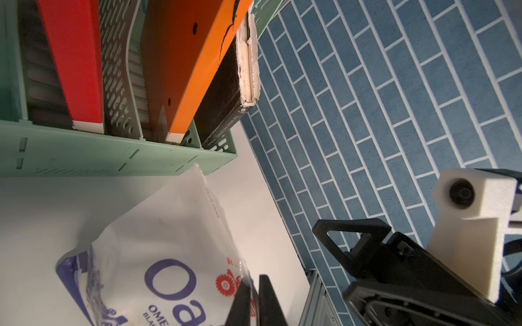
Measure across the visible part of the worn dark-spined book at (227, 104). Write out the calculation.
Actual size: about 14.2 cm
Edges: (206, 148), (257, 44)
Size in the image = sqrt((257 - 206)^2 + (148 - 44)^2) = 116 px
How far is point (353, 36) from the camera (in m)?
0.426
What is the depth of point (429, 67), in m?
0.382
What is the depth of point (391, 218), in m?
0.480
